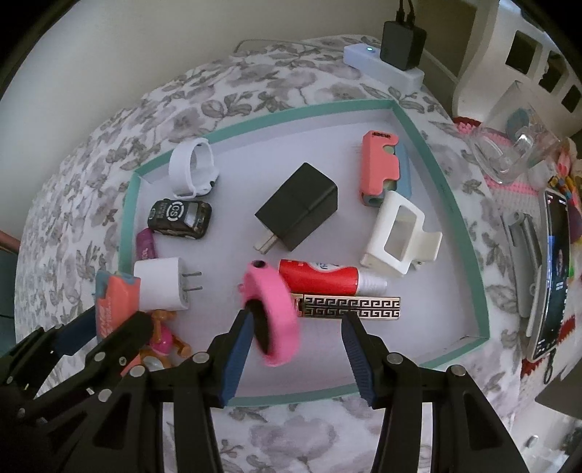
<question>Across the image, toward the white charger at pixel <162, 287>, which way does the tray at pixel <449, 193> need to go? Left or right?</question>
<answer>left</answer>
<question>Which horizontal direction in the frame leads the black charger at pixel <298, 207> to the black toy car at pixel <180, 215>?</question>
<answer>left</answer>
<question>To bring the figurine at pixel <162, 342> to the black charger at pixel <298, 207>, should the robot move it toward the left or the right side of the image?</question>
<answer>right</answer>
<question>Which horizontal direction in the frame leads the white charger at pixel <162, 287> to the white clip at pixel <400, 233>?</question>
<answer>right</answer>
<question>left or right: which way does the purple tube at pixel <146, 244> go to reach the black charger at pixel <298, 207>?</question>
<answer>right</answer>
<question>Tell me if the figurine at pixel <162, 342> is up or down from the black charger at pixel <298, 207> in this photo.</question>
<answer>down</answer>
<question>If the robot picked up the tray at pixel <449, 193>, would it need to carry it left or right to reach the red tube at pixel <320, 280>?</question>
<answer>left</answer>
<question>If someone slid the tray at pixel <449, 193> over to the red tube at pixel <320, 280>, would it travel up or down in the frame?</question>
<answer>down</answer>
